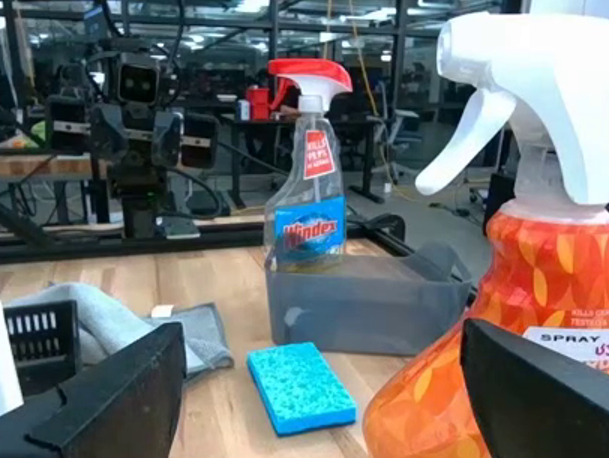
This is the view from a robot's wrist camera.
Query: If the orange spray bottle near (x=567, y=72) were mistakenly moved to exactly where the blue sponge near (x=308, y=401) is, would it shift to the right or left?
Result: left
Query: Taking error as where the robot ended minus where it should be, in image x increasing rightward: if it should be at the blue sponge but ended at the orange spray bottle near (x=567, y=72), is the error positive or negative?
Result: positive
